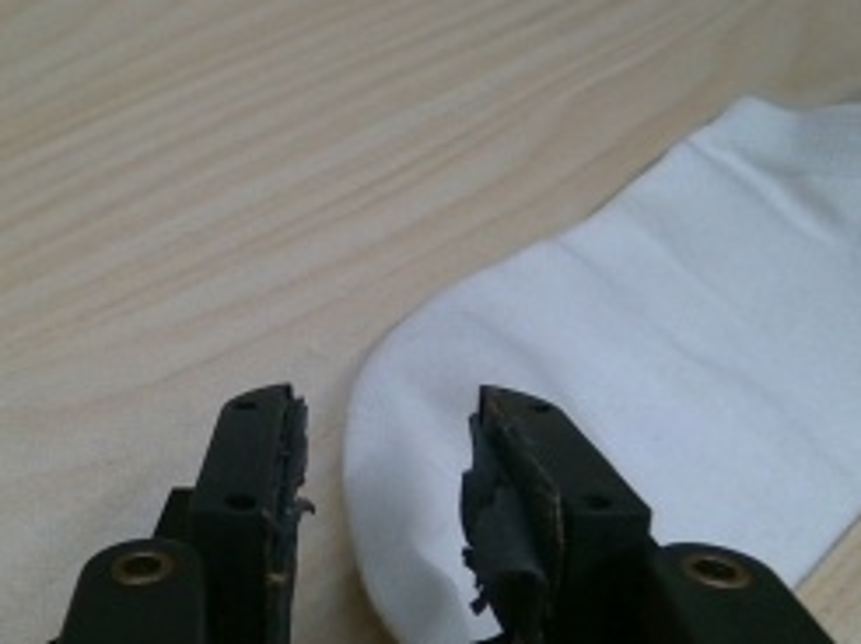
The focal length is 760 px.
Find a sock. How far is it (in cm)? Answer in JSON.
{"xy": [792, 302], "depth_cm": 16.9}
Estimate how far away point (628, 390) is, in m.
0.153
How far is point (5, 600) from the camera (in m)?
0.122
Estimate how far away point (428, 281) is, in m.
0.162
